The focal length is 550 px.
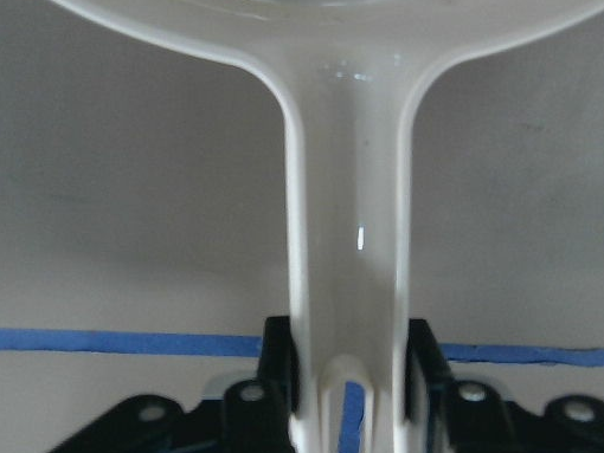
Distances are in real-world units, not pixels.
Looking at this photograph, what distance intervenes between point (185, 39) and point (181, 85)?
0.050m

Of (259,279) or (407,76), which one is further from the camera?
(259,279)

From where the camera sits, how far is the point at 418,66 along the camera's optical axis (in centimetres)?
13.8

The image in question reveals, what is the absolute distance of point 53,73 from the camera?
182mm

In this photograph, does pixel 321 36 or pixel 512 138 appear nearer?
pixel 321 36

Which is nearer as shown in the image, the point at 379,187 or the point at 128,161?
the point at 379,187

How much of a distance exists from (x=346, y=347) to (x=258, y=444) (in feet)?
0.198

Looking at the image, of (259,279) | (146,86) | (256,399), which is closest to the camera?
(256,399)

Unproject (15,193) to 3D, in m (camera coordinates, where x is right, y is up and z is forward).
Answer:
(-0.099, 0.012, 0.191)

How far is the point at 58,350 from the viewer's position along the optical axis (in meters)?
0.206

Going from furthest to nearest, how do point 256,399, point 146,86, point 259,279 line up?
point 259,279, point 146,86, point 256,399

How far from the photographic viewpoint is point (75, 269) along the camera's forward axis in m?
0.199

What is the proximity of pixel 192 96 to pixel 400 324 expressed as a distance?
0.104 metres

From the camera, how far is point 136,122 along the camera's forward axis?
7.40 inches

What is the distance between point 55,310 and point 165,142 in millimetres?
75

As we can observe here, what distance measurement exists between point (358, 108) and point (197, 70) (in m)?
0.068

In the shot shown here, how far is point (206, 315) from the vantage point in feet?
0.680

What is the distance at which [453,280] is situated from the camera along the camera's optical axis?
0.213 m

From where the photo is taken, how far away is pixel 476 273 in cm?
21.3

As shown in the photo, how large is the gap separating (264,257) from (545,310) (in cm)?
11.5

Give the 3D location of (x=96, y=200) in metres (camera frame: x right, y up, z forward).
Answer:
(-0.072, 0.009, 0.194)

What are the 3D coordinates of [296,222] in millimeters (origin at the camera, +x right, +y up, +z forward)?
(-1, 1, 142)

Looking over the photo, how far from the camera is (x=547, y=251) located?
213 mm
